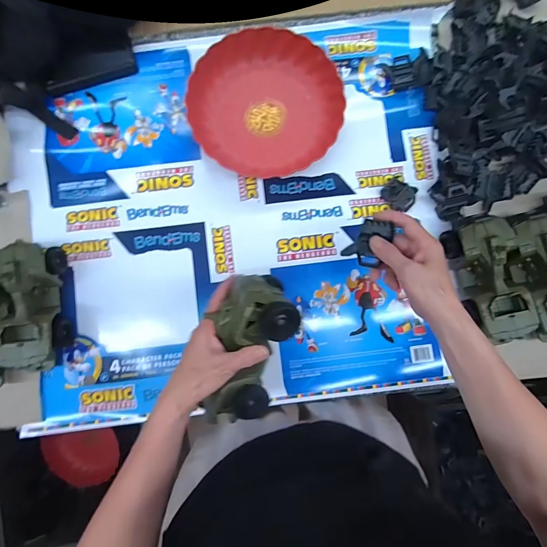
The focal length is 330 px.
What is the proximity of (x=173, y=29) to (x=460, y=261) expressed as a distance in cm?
61.0

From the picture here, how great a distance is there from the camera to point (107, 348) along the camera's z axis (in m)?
0.529

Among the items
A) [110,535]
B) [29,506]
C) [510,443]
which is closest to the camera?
[110,535]

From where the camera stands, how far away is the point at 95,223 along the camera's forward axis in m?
0.541

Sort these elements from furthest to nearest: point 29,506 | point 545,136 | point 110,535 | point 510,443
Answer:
point 29,506
point 545,136
point 510,443
point 110,535

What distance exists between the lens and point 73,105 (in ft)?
1.819

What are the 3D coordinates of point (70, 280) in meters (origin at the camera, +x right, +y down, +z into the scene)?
(-0.328, 0.012, 0.534)

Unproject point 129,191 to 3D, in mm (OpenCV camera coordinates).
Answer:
(-238, -135, 544)

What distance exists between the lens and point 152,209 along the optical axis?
546 millimetres

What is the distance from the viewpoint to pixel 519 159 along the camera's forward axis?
533 mm

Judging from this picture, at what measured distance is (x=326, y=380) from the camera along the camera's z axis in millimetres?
529

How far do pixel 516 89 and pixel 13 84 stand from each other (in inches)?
30.29

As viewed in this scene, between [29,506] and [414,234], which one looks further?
[29,506]

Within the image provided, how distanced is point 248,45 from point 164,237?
0.340 m

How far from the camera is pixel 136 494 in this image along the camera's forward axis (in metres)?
0.303

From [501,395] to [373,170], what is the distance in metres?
0.379

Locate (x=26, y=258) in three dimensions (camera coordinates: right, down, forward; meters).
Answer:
(-0.355, -0.021, 0.473)

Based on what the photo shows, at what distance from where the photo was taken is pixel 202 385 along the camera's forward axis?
1.123 feet

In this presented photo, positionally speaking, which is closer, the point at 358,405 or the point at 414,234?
the point at 414,234

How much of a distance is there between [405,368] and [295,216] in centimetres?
30.1

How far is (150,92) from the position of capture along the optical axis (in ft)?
1.845

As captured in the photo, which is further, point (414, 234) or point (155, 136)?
point (155, 136)

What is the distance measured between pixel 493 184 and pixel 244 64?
0.447 m
